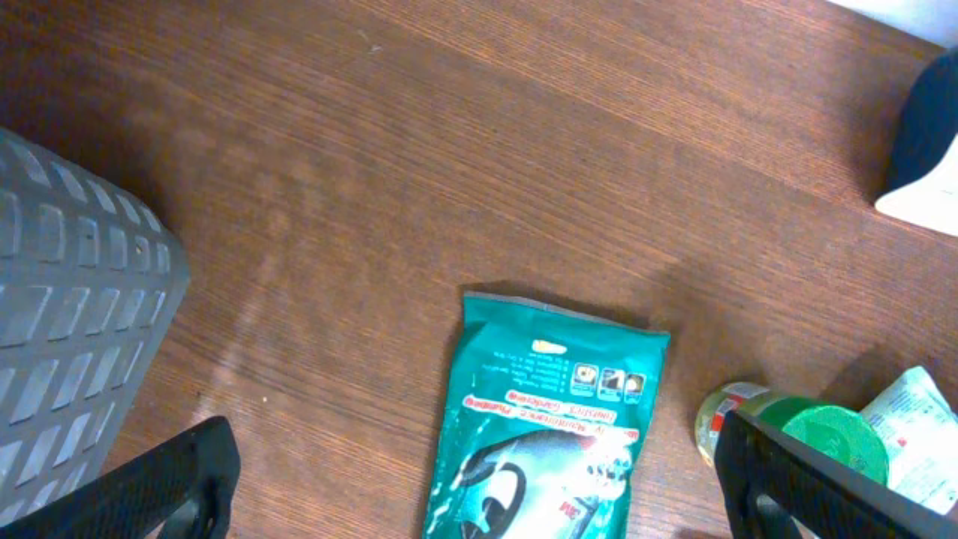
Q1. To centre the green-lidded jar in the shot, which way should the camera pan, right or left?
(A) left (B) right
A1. (B)

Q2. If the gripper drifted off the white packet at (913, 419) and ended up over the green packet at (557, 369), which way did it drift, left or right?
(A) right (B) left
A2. (B)

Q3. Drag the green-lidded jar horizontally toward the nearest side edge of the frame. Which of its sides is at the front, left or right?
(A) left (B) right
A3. (B)

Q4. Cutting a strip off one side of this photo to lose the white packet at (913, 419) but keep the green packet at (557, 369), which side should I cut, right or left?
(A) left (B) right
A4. (B)

